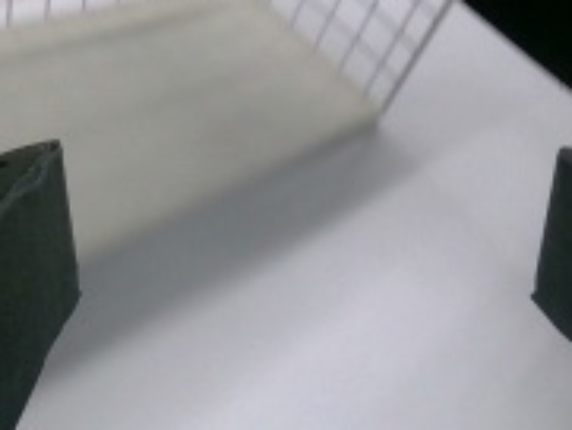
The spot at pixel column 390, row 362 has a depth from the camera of 0.35m.
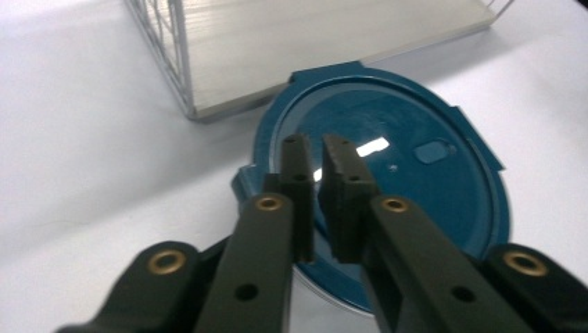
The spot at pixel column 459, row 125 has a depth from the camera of 0.19m.
